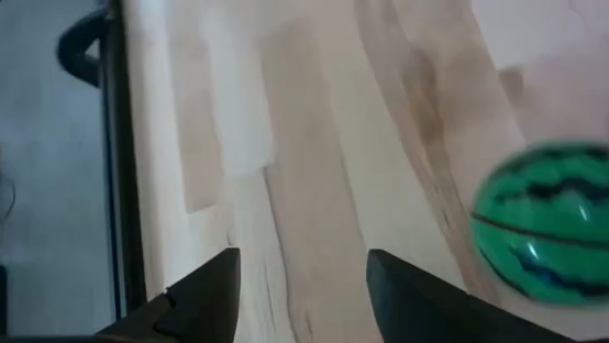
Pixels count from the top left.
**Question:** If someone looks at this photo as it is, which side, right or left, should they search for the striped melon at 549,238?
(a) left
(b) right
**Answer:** b

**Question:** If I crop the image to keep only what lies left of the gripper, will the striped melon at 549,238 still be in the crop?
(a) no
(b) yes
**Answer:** a

